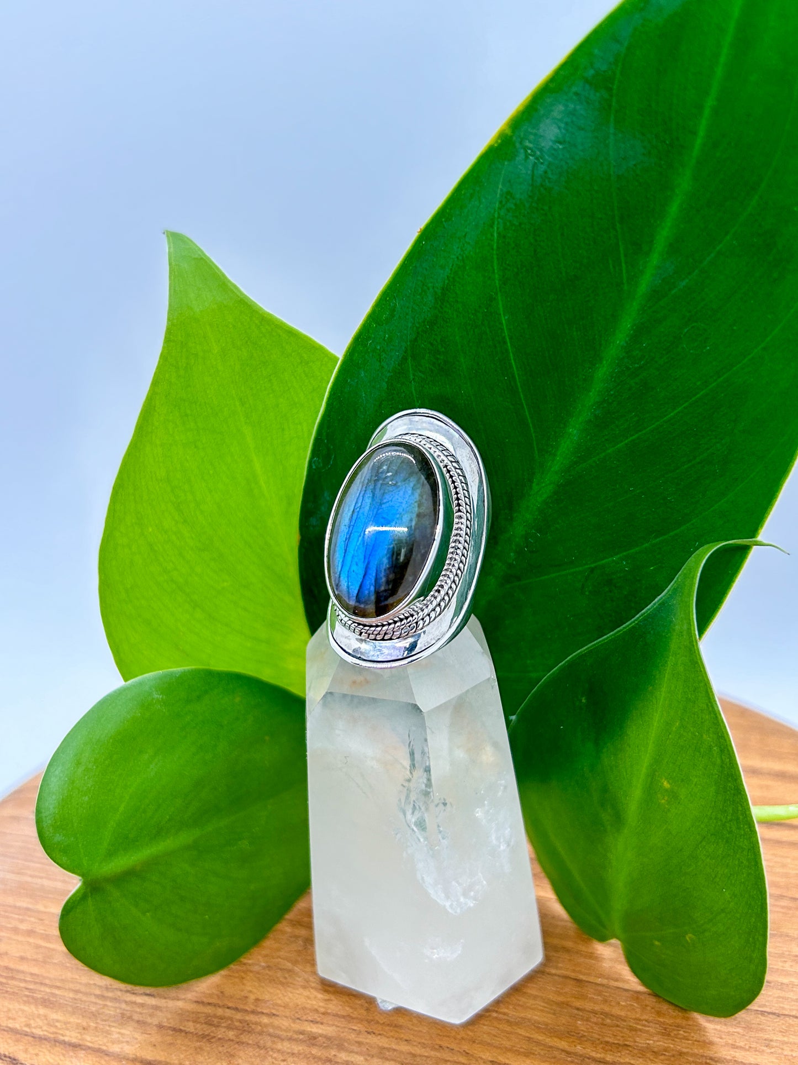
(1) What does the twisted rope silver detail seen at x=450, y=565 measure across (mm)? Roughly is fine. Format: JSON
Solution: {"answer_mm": 19}
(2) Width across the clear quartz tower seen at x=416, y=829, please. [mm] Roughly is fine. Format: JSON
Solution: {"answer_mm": 31}
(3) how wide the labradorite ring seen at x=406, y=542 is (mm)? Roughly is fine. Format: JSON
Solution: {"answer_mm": 22}
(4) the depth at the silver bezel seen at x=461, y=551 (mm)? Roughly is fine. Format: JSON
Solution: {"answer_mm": 212}
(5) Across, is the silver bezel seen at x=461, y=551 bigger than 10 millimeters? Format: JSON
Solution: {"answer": true}
